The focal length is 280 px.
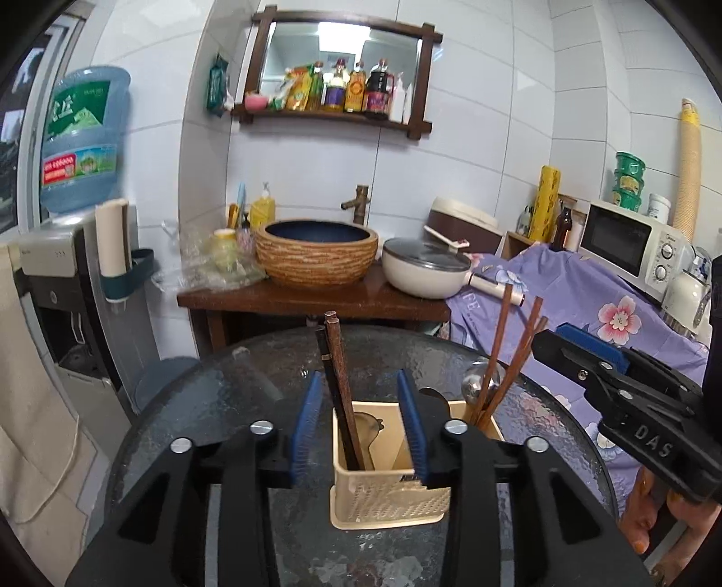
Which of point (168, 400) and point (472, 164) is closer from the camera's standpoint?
point (168, 400)

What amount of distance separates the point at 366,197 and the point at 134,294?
34.21 inches

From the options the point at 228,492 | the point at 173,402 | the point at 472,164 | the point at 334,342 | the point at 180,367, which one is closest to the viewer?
the point at 228,492

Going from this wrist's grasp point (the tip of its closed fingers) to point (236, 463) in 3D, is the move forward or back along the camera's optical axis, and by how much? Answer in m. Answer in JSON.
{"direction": "back", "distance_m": 0.071}

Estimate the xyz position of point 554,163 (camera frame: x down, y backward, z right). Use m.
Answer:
(-0.703, -1.003, 0.970)

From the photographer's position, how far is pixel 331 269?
0.728 m

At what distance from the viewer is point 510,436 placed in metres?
0.376

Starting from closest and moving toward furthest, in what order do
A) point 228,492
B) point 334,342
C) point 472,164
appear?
point 228,492 < point 334,342 < point 472,164

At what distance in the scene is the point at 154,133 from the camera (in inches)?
19.30

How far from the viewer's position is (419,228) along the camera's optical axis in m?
1.141

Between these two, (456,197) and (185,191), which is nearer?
(185,191)

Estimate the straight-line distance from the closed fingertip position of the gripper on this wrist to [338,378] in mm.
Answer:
61

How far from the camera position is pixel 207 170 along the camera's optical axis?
0.748 meters

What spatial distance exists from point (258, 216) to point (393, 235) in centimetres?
55.5

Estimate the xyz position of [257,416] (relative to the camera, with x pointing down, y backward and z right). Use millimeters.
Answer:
(168, -368, -154)

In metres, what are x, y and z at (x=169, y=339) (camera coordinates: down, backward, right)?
(0.124, -0.781, -0.654)

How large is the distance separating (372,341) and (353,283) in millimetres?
282

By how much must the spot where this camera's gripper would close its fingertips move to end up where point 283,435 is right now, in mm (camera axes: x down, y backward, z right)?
(5, 55, -23)

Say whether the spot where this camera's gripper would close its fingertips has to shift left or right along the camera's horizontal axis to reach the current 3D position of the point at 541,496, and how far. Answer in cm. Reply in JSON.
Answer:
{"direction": "right", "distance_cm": 4.4}

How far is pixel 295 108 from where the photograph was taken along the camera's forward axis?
0.783m

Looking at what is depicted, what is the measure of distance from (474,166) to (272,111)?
0.860 meters

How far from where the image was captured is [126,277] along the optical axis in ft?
1.569

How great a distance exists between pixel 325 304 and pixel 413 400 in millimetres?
638

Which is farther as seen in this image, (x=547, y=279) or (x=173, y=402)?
(x=547, y=279)

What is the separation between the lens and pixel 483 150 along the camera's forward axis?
1.006 metres

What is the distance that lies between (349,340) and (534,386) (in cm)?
42.4

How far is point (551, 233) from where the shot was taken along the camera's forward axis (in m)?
0.989
